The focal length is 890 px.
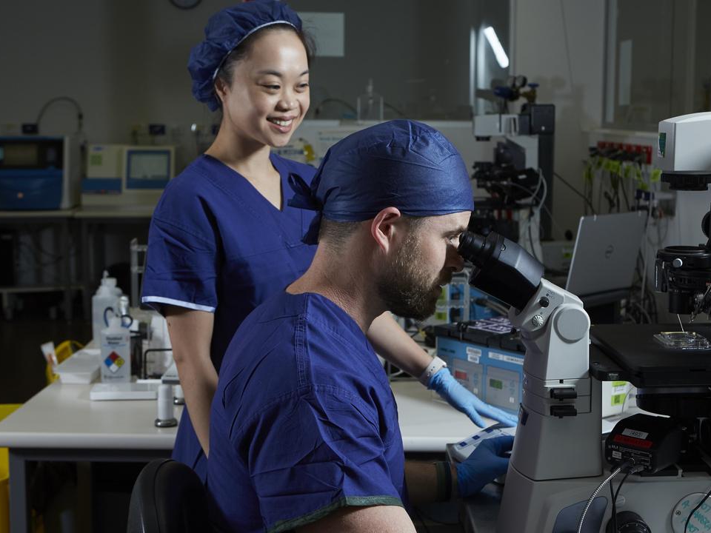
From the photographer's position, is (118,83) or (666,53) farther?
(118,83)

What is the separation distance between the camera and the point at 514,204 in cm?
342

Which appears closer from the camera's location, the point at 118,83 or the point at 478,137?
the point at 478,137

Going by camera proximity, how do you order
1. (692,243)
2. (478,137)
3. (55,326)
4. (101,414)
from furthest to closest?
(55,326), (478,137), (692,243), (101,414)

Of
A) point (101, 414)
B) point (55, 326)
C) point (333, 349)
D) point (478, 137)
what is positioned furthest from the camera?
point (55, 326)

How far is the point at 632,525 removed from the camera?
118 cm

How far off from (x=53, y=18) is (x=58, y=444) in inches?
217

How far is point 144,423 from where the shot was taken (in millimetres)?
2141

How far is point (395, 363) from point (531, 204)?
171cm

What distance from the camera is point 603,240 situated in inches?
105

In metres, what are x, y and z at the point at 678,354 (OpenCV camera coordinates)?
(0.45, 0.12, 1.23)

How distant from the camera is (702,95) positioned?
341 cm

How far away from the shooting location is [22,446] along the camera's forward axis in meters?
2.07

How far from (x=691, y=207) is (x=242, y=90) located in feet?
5.67

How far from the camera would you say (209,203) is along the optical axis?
168 centimetres

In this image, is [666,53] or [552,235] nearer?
[666,53]

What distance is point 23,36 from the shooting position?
269 inches

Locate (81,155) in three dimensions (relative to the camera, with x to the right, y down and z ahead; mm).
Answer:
(-2054, -836, 6812)

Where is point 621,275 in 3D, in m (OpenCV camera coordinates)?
(0.85, 0.03, 2.81)

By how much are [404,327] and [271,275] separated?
1.09m

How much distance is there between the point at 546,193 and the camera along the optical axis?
3.50 m

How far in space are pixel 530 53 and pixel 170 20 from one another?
321cm

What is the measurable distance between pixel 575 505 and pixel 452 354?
0.97 meters
